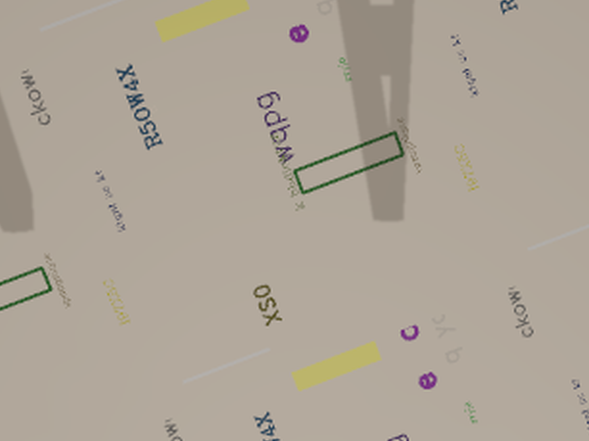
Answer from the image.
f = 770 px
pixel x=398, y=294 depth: 0.169 m.
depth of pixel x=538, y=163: 0.167 m.
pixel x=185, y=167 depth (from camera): 0.162 m.
